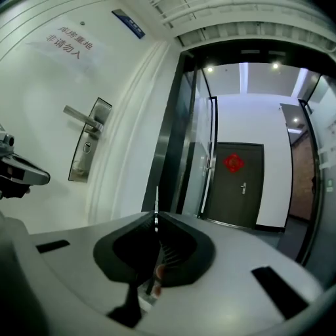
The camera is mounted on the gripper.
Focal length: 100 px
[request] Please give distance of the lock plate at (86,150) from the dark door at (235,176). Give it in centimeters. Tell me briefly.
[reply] I get 301.8cm.
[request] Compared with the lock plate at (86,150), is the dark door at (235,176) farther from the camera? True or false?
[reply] true
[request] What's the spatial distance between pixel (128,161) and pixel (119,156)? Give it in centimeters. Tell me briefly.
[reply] The distance is about 5.0cm.
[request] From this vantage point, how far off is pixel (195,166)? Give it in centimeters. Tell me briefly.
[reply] It's roughly 73.2cm from the lens.
